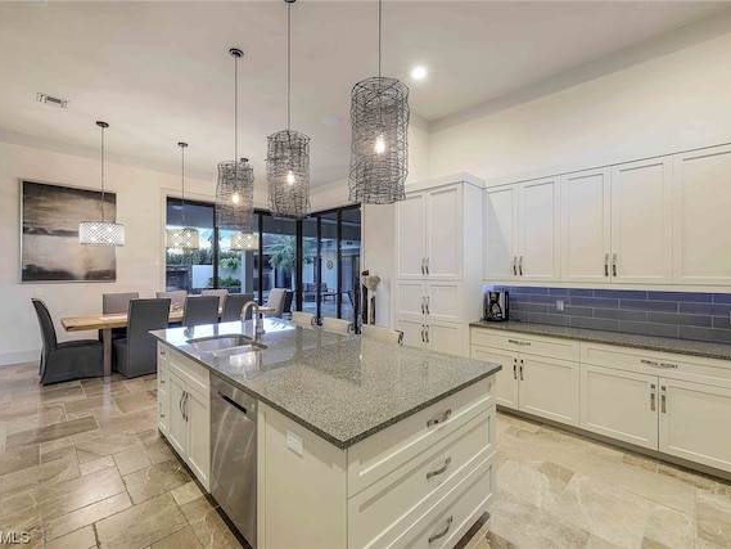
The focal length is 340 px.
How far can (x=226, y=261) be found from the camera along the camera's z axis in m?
7.03

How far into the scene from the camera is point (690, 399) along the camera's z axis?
2461 mm

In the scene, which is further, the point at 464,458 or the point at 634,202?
the point at 634,202

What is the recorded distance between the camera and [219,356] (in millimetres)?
2060

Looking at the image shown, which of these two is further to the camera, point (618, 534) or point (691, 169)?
point (691, 169)

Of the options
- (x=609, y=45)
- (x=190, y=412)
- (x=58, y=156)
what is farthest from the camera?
(x=58, y=156)

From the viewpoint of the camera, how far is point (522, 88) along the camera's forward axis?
147 inches

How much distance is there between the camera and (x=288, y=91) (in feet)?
12.0

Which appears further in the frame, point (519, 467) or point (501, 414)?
point (501, 414)

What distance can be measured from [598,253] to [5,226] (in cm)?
714

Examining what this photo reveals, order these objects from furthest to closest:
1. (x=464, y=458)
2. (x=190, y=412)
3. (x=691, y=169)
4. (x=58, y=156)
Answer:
1. (x=58, y=156)
2. (x=691, y=169)
3. (x=190, y=412)
4. (x=464, y=458)

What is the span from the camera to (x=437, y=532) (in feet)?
5.15

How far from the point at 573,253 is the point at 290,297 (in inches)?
223

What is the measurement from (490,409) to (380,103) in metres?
1.91

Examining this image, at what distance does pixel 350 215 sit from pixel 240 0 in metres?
4.46

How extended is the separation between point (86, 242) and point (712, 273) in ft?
20.3

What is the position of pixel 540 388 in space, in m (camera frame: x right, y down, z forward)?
(1.56, 1.02, 3.13)

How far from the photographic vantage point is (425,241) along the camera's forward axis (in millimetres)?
3755

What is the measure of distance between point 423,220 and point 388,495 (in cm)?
289

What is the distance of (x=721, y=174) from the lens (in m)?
2.51

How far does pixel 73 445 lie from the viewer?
2.67 meters

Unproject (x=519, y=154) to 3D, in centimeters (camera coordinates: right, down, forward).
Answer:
(166, -129, 378)

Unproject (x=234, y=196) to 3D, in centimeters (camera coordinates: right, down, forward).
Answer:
(-147, -87, 380)
